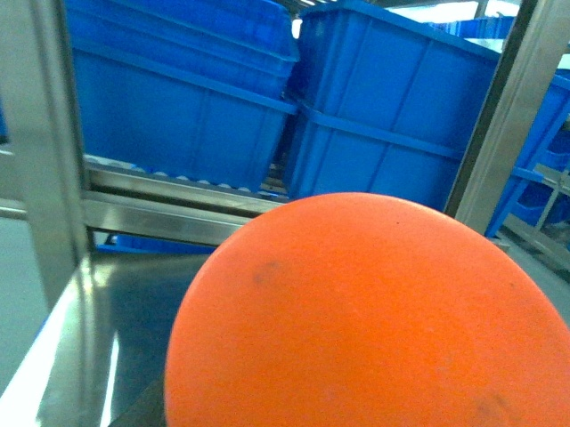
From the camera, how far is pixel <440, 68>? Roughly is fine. 56 cm
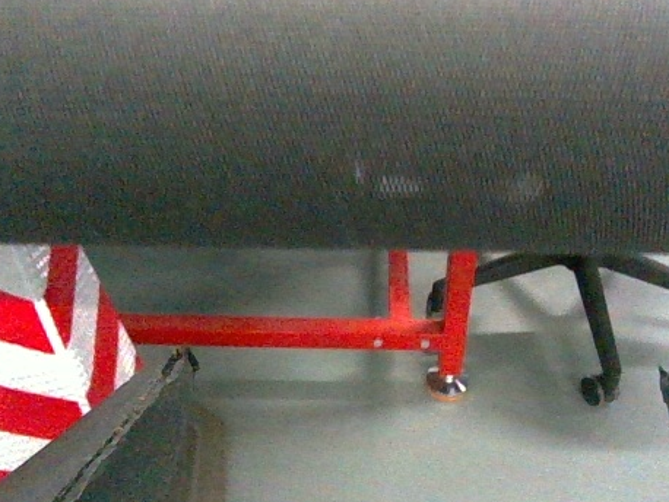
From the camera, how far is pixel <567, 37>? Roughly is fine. 15 cm
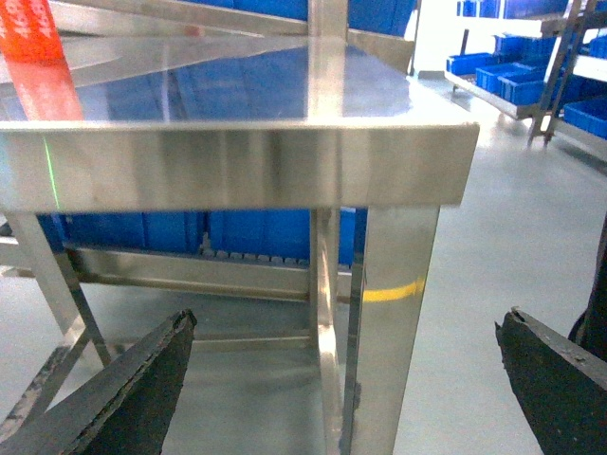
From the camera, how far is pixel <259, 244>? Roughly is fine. 98 cm
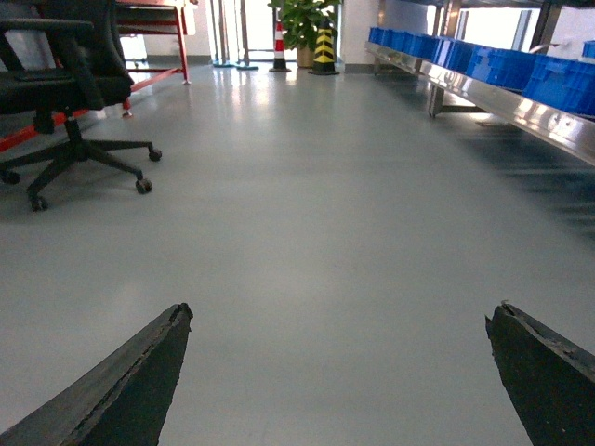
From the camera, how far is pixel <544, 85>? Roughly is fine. 135 cm
